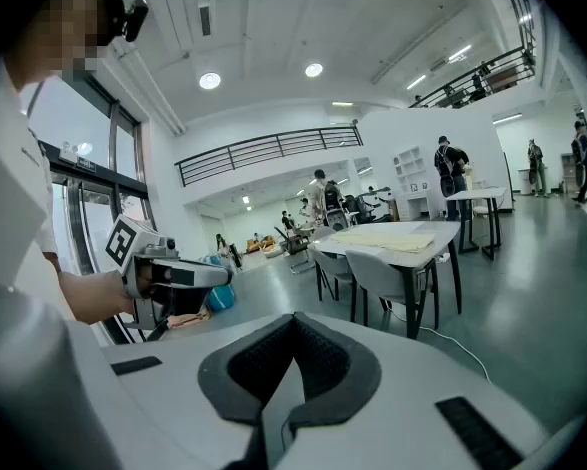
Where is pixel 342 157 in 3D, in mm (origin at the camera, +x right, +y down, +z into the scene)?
(1682, -2682, 4771)

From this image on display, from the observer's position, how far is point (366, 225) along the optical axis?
1.525 meters

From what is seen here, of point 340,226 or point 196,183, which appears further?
point 196,183

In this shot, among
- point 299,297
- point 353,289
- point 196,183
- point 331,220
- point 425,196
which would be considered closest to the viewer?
point 353,289

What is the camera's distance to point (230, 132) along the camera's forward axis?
3.991 metres

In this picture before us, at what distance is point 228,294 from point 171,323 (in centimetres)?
118.4

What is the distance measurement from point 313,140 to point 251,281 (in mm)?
4747

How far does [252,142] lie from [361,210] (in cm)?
375.4

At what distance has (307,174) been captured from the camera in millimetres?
5284

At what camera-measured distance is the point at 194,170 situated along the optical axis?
377.8cm

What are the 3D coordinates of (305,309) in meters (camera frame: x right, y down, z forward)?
(0.141, 0.884, 1.683)

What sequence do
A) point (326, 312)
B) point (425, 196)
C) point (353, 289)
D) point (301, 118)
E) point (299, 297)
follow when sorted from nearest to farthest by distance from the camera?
1. point (353, 289)
2. point (326, 312)
3. point (299, 297)
4. point (425, 196)
5. point (301, 118)

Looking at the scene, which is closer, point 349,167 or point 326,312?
point 326,312

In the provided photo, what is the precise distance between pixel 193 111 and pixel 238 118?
141.2 cm

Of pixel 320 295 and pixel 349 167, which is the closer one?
pixel 320 295

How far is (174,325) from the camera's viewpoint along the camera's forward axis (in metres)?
1.946

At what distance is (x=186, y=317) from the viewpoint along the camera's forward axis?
6.536 ft

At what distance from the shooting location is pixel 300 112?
14.932 feet

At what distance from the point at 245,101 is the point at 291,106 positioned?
162.4 centimetres

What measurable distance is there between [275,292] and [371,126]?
5839 millimetres

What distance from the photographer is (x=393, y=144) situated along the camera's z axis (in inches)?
145.68

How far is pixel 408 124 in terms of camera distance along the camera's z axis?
2988 mm

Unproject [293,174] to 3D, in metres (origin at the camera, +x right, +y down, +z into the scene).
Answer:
(-0.003, -1.996, 4.803)
